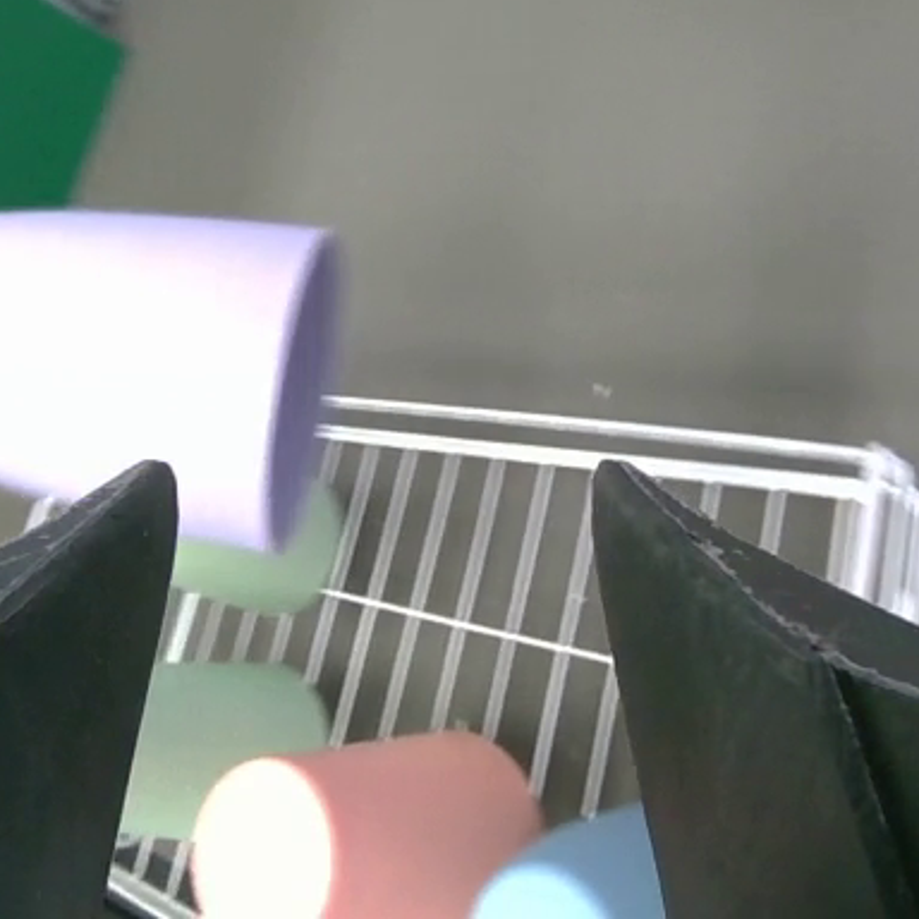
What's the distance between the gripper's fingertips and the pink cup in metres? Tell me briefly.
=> My estimate: 0.223 m.
